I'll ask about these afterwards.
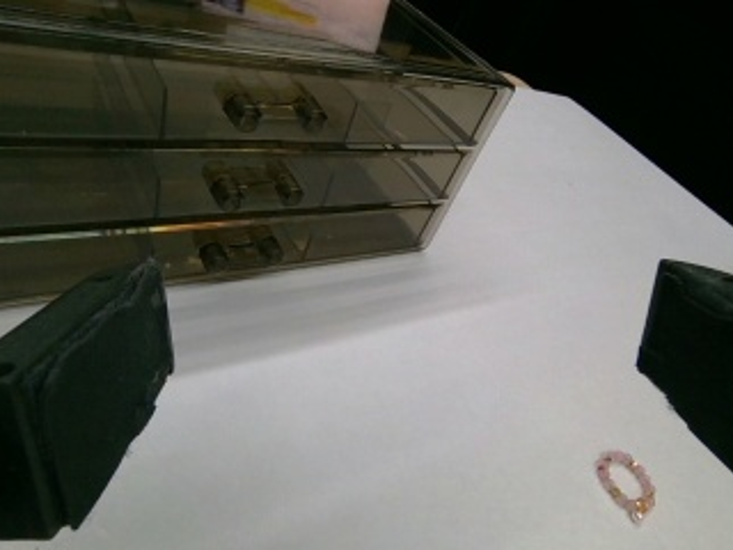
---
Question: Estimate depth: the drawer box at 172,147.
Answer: 166 millimeters

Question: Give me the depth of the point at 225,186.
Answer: 182 millimeters

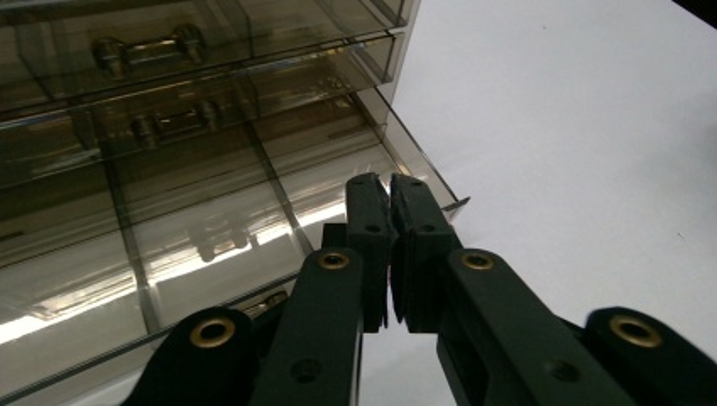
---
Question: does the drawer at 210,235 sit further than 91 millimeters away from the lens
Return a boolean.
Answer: true

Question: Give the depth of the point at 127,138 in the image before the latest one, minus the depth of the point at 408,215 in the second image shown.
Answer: 69 millimeters

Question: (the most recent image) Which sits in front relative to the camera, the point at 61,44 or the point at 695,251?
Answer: the point at 61,44

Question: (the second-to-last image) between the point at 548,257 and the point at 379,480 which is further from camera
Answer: the point at 548,257

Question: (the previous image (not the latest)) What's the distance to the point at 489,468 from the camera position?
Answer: 197 millimeters

